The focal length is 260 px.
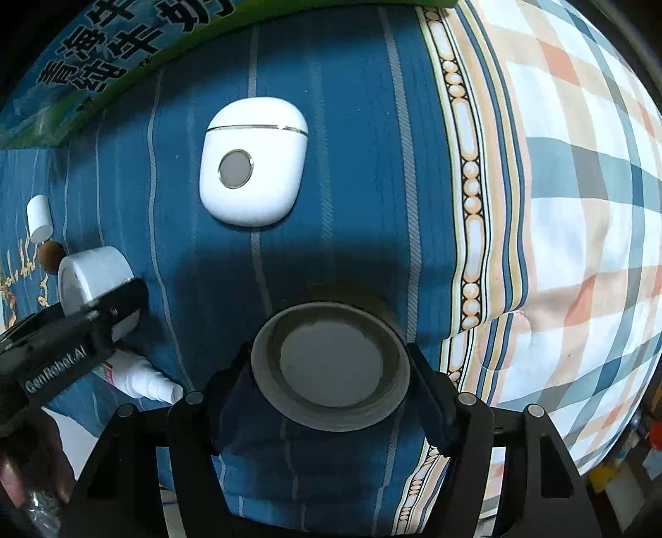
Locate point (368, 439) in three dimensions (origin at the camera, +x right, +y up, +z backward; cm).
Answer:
(2.5, -10.0, -13.7)

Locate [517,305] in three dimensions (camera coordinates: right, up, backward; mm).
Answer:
(93, -12, -101)

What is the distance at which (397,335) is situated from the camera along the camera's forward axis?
8.6cm

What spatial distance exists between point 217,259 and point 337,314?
0.065 meters

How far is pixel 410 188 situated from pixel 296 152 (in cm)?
4.7

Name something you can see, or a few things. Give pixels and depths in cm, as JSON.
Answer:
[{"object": "white case", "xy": [253, 162], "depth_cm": 8.4}, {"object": "dark tin", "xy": [332, 363], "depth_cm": 9.8}]

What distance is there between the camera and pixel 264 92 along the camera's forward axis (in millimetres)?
89

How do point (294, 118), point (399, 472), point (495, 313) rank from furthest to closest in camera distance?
point (399, 472) > point (495, 313) > point (294, 118)

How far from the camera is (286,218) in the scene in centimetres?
10.5

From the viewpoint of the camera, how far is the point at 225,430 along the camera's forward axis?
0.066 metres

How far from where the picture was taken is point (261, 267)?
0.113m

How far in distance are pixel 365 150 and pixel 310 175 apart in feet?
0.081

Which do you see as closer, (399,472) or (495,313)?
(495,313)

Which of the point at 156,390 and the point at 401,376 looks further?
the point at 156,390

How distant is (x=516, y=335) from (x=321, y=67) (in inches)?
6.34

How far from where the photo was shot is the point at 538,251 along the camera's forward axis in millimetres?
92

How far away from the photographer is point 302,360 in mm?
99

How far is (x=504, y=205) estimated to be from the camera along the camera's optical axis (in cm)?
9.0
